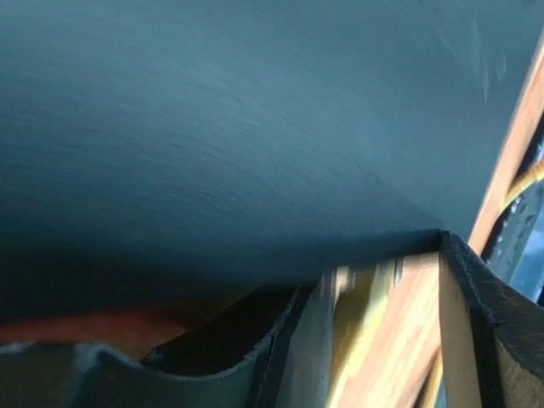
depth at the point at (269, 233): 10.4 centimeters
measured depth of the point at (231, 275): 10.4 centimeters
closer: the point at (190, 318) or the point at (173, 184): the point at (173, 184)
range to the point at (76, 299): 8.5 centimeters
